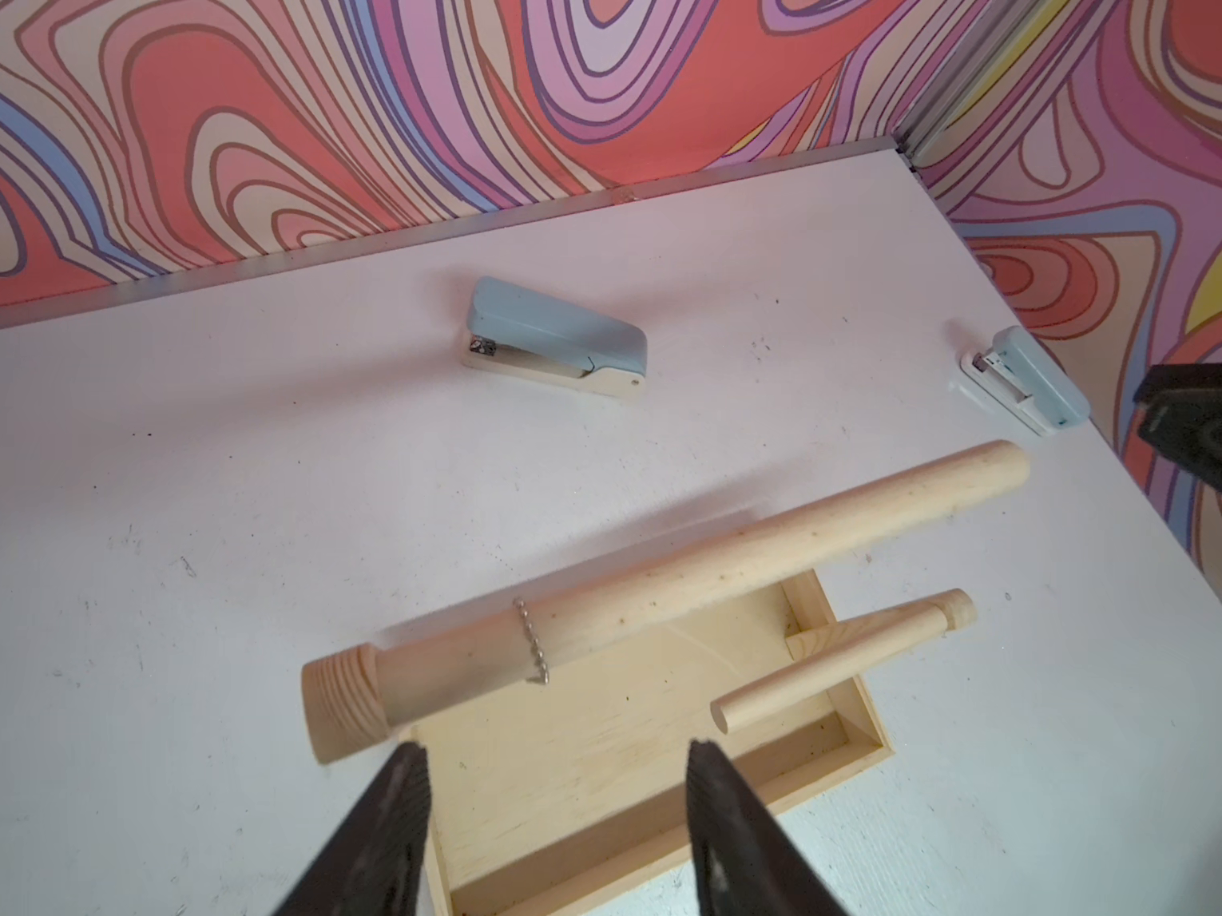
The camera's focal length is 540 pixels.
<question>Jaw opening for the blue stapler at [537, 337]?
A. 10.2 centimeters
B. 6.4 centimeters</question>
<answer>B.</answer>
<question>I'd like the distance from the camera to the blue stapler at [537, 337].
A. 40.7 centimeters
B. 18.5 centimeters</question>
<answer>A.</answer>
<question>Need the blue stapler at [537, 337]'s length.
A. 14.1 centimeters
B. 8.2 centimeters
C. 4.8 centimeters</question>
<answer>A.</answer>
